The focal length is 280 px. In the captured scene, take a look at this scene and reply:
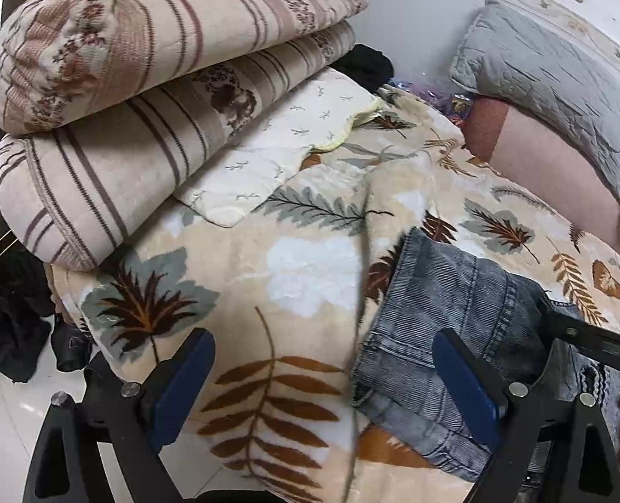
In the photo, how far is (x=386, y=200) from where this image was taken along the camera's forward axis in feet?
0.936

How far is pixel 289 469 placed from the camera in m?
0.149

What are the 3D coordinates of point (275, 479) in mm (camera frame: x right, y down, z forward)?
(-26, 159, 149)

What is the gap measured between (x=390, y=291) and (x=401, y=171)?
163 millimetres

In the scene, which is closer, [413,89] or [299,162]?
[299,162]

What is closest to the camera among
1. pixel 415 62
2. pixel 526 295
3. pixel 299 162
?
pixel 526 295

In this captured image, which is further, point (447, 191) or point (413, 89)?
point (413, 89)

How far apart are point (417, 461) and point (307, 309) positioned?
14.6 cm

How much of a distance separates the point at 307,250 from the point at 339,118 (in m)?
0.280

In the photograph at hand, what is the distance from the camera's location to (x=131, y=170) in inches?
7.31

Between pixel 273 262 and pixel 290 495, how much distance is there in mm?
193

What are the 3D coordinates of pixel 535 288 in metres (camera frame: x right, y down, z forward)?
(0.216, 0.036, 0.206)

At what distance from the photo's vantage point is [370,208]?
11.41 inches

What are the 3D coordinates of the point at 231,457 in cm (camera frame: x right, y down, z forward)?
(-5.9, 14.8, 15.8)

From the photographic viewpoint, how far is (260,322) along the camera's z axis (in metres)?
0.207

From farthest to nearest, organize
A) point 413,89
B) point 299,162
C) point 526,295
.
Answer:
point 413,89 > point 299,162 > point 526,295

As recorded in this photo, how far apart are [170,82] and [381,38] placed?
0.865 metres

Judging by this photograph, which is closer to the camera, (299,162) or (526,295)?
(526,295)

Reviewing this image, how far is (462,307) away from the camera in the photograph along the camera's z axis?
0.640 feet

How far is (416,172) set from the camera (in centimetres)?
31.9

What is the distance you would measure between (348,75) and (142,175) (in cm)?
52.7

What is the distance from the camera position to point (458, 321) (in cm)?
18.9

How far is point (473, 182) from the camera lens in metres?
0.448
